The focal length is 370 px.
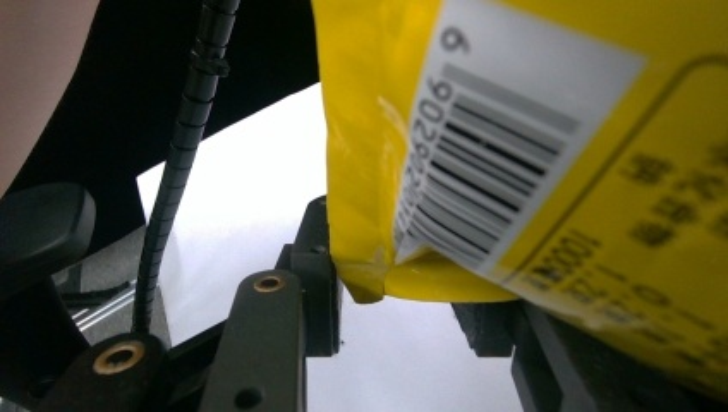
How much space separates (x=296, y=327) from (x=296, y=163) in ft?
0.91

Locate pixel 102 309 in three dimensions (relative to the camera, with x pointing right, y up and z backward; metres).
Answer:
(-0.802, -0.320, -1.137)

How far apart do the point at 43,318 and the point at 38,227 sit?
0.08 metres

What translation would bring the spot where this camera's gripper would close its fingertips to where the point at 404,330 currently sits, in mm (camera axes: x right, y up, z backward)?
(14, -63, -96)

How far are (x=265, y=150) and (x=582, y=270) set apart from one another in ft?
1.07

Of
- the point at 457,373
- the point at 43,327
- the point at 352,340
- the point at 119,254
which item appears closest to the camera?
the point at 457,373

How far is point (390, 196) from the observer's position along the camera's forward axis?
0.258ft

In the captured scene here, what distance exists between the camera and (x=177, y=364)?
0.07 metres

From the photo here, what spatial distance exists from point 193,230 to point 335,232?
0.27m

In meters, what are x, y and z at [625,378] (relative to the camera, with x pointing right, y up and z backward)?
(0.037, -0.024, -0.052)

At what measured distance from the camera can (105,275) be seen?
48.38 inches

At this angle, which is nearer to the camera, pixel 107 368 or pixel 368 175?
pixel 107 368

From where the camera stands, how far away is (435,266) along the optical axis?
0.09 meters

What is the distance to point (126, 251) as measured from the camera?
4.104 feet

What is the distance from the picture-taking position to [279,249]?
0.27 meters

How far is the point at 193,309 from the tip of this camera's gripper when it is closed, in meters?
0.20

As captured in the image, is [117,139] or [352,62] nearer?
[352,62]

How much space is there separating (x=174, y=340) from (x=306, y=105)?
249 mm

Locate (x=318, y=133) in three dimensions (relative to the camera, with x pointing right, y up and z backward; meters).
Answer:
(-0.042, 0.068, -0.351)

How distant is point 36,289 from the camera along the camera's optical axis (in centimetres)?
25.8

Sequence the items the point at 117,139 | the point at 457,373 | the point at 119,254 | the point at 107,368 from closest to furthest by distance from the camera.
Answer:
the point at 107,368 < the point at 457,373 < the point at 117,139 < the point at 119,254

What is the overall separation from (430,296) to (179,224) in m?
0.28

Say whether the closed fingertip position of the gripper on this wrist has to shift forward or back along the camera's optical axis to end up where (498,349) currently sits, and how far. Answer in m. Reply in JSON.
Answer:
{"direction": "back", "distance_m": 0.033}

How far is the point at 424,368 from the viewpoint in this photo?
0.19m

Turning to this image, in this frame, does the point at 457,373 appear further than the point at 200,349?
Yes

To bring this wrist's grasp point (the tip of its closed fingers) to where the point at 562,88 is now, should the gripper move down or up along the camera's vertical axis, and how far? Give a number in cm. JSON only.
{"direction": "up", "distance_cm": 2.1}

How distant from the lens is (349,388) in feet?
0.64
